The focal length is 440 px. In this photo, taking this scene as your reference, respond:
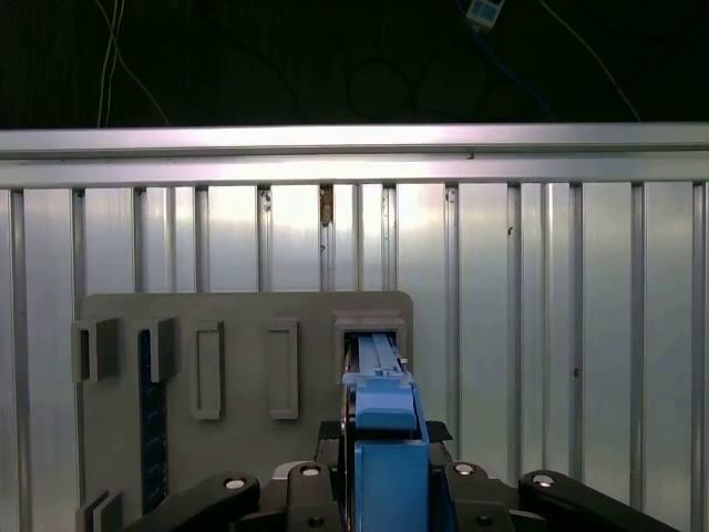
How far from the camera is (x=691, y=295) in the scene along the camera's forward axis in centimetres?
28.2

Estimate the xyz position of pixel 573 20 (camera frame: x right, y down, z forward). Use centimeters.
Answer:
(56.5, -63.9, 110.9)

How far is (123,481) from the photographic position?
0.277 m

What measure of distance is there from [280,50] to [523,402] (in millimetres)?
1093

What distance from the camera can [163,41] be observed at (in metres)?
1.115

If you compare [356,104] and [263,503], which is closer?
[263,503]

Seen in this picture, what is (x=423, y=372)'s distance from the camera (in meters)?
0.282

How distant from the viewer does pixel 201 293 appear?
0.274 metres

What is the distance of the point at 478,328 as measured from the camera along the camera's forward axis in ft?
0.928

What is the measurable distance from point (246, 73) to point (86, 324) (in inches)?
40.28

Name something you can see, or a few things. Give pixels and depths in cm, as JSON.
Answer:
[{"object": "disk", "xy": [382, 411], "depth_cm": 12.8}]

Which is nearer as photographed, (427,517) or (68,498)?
(427,517)

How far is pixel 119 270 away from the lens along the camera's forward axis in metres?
0.281

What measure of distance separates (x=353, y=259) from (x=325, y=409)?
0.095m

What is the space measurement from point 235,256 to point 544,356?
0.209m

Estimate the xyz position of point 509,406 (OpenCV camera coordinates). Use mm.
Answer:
(102, 88, 285)

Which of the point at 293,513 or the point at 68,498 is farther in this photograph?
the point at 68,498

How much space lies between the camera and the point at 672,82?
3.676ft
